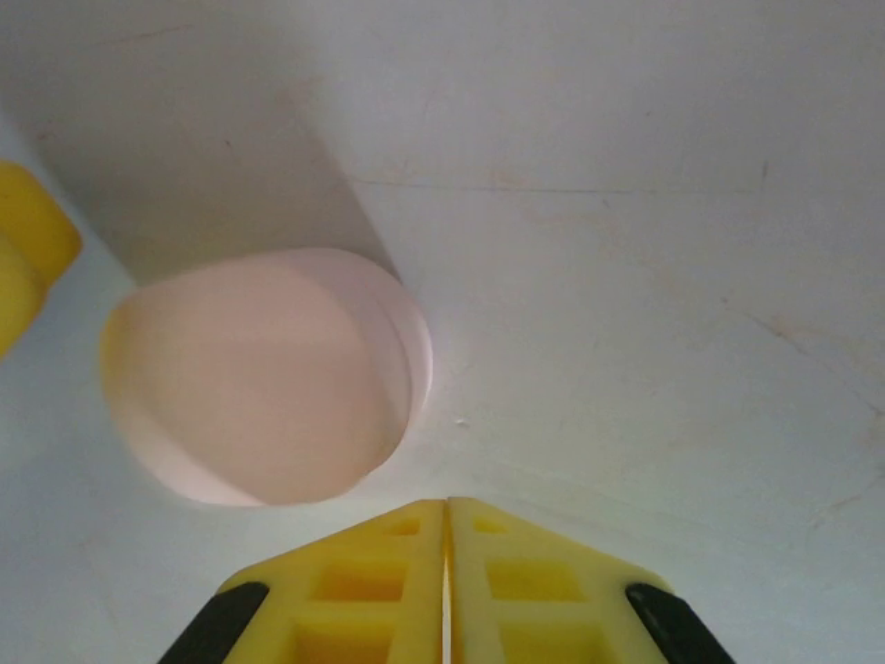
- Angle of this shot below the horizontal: 63 degrees
